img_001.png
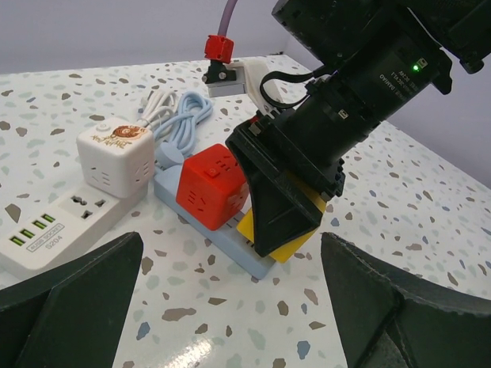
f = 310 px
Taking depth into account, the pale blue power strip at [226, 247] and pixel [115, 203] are 126 millimeters apart.
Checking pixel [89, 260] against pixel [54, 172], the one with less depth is pixel [89, 260].
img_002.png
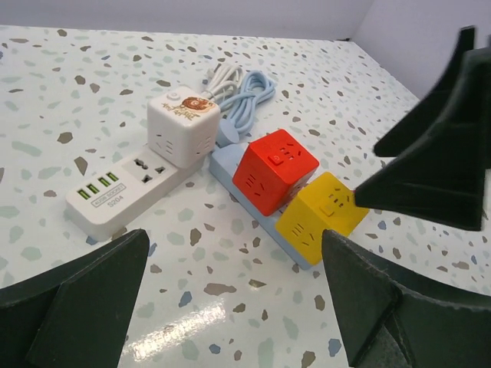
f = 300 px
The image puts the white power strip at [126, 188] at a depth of 288 millimeters.
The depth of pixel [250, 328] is 273 millimeters.
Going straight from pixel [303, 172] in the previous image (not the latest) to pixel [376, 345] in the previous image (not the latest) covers 170 millimeters.
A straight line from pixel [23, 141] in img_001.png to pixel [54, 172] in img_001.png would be 70 millimeters long.
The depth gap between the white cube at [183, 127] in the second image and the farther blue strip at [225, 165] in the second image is 73 millimeters.
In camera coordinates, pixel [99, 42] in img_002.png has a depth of 469 millimeters.
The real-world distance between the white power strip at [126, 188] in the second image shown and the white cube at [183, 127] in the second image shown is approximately 82 millimeters.
